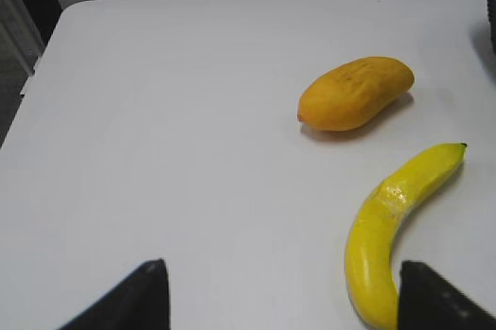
If one arm comes in from the left edge of the photo and another from the right, which arm is nearer to the banana, left or right? right
If I slice the image with a vertical cut through the gripper, which piece, left or right, would contain the banana? right
